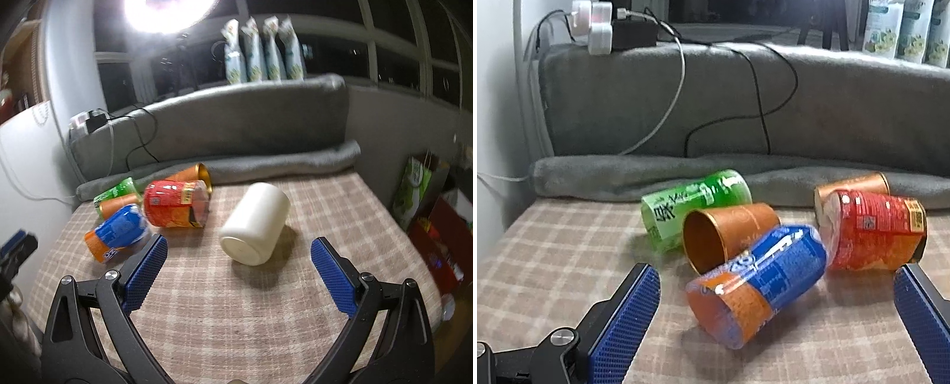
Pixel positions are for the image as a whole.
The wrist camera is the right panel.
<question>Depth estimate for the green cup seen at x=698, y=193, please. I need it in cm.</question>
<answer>36.7cm</answer>
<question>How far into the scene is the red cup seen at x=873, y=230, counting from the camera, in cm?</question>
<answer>28.6cm</answer>
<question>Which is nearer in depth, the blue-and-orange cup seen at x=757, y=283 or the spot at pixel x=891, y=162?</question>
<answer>the blue-and-orange cup seen at x=757, y=283</answer>
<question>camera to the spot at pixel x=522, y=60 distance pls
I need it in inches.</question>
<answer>17.7in</answer>
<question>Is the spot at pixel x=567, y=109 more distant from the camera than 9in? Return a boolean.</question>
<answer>true</answer>
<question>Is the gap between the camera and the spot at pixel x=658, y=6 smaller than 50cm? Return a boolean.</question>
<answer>false</answer>
